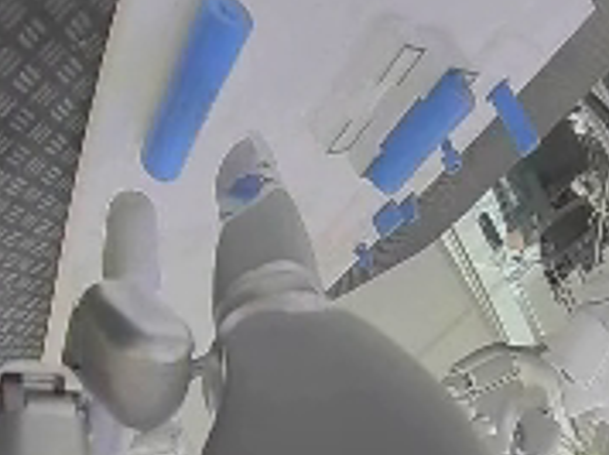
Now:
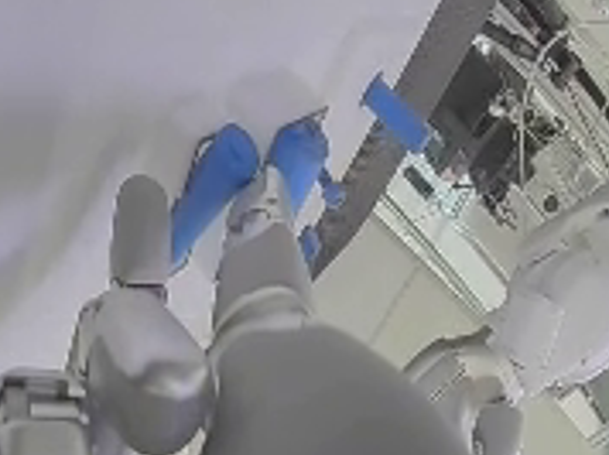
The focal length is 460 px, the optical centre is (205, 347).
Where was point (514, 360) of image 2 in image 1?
[565, 372]
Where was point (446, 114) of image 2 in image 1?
[530, 175]
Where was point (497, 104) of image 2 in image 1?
[581, 183]
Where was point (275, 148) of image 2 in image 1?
[441, 80]
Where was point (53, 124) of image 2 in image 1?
out of view
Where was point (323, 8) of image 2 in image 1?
out of view
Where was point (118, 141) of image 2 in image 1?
[356, 14]
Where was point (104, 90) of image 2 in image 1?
out of view
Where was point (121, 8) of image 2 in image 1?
out of view
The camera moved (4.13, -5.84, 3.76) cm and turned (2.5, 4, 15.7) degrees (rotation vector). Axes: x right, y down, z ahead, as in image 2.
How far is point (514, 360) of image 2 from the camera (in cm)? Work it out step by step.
In image 1: (565, 372)
Lens distortion: too large to triangulate
Estimated depth ~ 30.9 cm
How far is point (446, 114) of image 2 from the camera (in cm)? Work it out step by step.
In image 1: (530, 175)
Lens distortion: too large to triangulate
Estimated depth ~ 163.5 cm
